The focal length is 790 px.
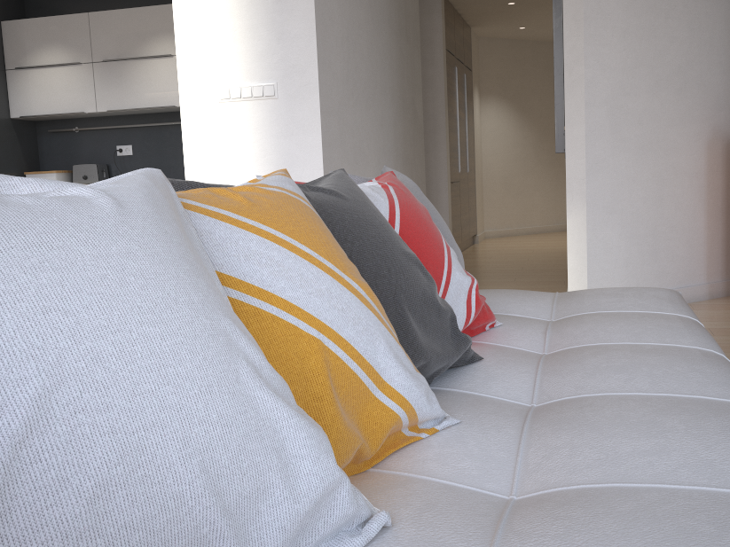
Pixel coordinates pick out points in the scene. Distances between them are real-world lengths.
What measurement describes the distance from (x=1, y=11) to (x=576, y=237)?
5.22 m

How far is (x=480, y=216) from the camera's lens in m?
9.54

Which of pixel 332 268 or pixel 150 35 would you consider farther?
pixel 150 35

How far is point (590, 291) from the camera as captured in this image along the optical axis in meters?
2.43

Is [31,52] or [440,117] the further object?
[440,117]

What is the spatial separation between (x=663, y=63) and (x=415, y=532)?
414cm

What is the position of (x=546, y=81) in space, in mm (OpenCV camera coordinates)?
(2385, -2525, 10215)

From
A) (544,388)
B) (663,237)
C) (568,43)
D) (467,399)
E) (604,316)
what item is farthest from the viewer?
(663,237)

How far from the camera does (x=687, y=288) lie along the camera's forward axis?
15.1 ft

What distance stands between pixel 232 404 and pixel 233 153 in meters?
3.43

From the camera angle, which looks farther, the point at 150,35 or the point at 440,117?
the point at 440,117

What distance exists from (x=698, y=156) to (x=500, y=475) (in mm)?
4048

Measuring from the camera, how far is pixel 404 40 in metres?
5.65

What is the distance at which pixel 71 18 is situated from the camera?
21.3 ft

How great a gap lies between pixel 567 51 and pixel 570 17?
0.18 meters

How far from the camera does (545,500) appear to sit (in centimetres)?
95

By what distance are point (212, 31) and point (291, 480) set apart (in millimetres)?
3585

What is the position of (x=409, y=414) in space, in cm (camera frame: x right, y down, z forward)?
(6, 20, 110)

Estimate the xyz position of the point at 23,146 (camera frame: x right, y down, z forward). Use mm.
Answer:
(-2938, -1093, 6908)

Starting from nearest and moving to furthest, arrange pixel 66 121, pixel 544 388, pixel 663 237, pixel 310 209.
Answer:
pixel 310 209
pixel 544 388
pixel 663 237
pixel 66 121

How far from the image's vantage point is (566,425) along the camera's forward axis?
1.18 meters

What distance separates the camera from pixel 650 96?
4.32 metres

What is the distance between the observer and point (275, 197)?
1135 mm
